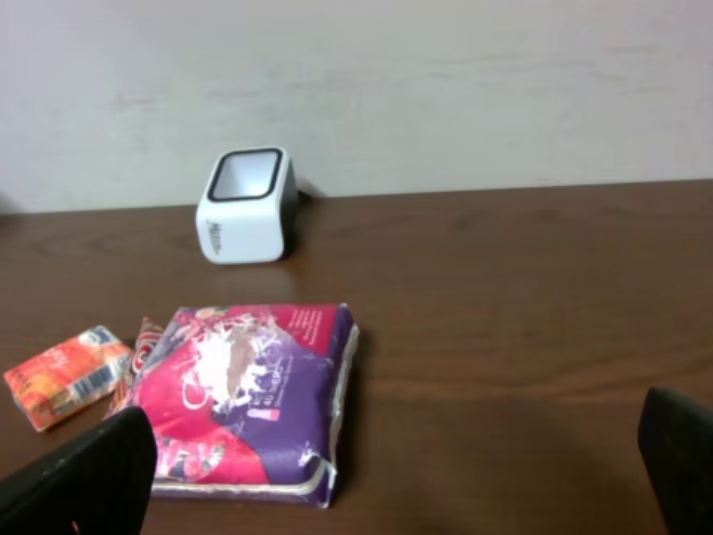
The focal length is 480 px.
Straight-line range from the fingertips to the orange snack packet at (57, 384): 0.320 m.
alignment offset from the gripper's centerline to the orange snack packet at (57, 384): Left 0.222 m, down 0.135 m.
